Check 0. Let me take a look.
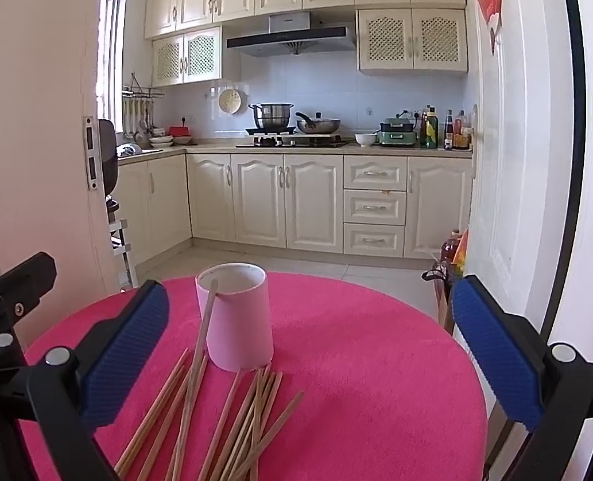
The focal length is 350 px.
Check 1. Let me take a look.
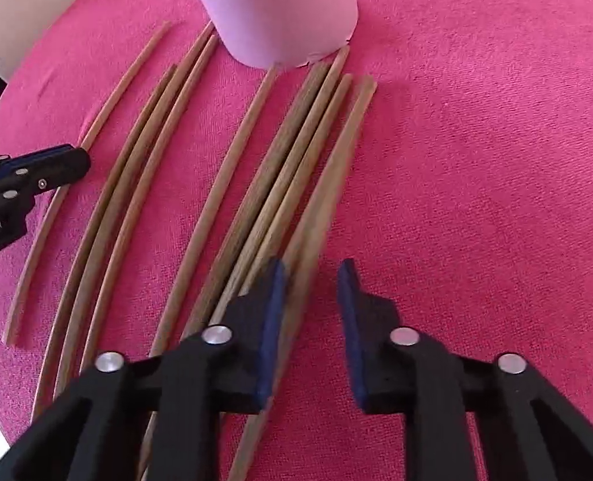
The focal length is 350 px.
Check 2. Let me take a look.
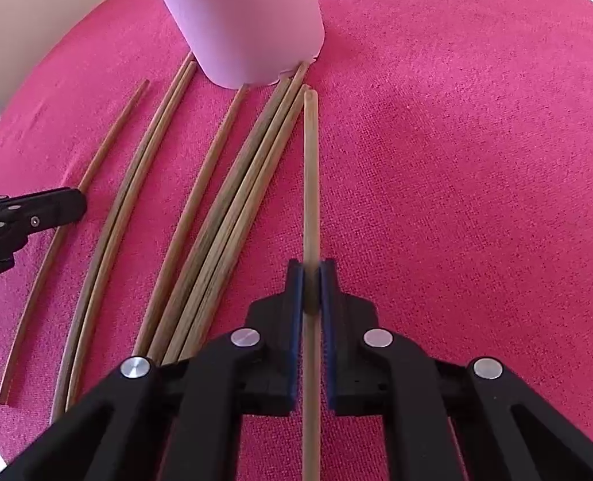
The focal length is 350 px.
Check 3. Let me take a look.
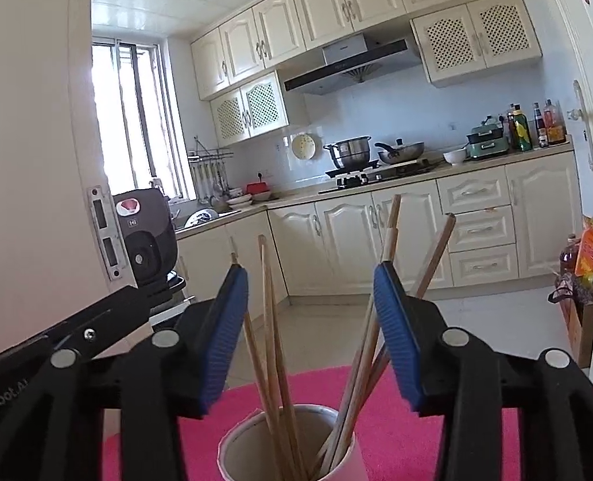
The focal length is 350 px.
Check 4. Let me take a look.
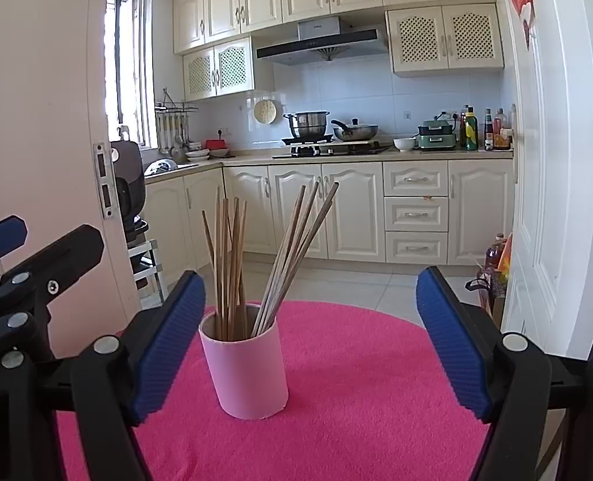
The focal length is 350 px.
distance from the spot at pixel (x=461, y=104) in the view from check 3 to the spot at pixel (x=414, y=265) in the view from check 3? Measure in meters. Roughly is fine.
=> 1.12
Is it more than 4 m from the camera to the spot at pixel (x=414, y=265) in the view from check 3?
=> no
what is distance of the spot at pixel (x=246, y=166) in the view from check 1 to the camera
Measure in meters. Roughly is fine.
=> 0.15
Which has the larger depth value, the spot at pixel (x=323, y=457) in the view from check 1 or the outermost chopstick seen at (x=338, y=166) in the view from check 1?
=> outermost chopstick seen at (x=338, y=166) in the view from check 1
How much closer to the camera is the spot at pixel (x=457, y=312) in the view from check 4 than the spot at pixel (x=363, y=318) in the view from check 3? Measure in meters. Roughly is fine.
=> 2.09
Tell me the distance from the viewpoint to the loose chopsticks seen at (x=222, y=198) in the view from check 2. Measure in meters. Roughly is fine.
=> 0.16
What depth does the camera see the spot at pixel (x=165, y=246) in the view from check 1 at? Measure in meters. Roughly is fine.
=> 0.15
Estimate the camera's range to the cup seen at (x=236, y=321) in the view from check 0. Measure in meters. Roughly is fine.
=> 0.37
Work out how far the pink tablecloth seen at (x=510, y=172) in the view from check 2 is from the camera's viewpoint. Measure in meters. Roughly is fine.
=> 0.14
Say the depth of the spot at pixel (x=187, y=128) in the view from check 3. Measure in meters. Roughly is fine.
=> 2.72
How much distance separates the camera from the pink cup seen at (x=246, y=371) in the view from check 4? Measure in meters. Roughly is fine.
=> 0.33
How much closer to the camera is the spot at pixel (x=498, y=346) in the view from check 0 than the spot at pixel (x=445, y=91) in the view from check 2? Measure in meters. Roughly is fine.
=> 0.08
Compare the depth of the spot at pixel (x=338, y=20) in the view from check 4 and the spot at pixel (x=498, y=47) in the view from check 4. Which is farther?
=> spot at pixel (x=338, y=20) in the view from check 4
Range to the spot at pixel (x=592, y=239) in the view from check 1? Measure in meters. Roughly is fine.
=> 0.11
